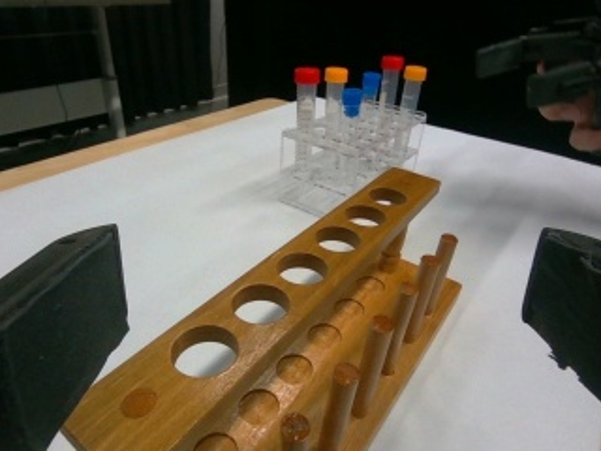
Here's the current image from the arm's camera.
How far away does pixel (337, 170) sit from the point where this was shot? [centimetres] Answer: Around 36.4 cm.
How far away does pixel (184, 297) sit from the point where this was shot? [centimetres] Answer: Around 28.4 cm.
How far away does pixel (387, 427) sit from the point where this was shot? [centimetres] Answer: Around 21.2 cm.
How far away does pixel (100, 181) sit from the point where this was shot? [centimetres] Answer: Around 42.5 cm.
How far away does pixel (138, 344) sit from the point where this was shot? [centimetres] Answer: Around 24.6 cm.
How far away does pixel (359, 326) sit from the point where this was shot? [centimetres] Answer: Around 24.7 cm.
